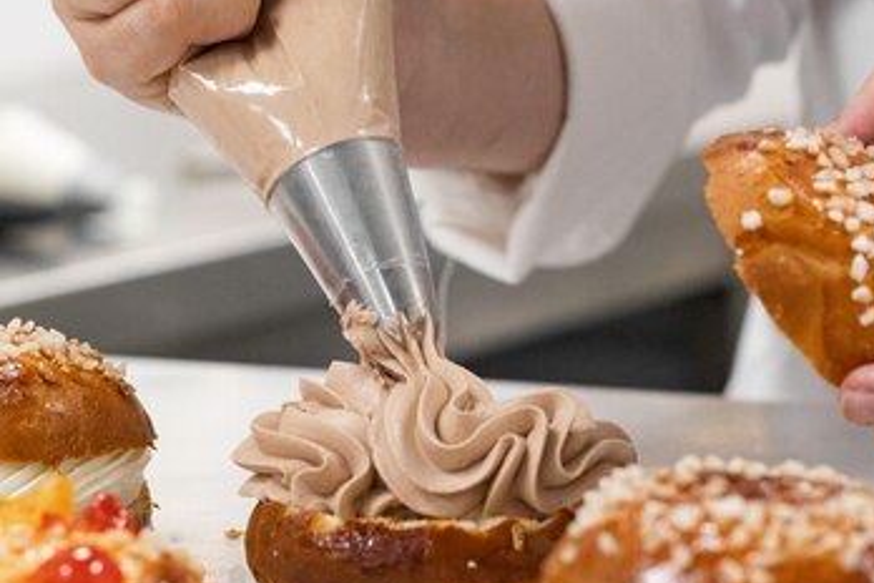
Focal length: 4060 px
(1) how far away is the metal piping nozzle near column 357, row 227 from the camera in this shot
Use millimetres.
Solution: It's 930 millimetres away.
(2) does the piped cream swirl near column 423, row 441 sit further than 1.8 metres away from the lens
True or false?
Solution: False.
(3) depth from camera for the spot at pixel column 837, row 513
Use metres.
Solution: Estimated at 0.812 metres.
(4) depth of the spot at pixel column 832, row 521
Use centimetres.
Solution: Roughly 80.9 centimetres.
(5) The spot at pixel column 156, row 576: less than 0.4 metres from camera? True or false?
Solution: False.
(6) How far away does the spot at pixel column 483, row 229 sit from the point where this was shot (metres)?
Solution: About 1.194 metres from the camera.
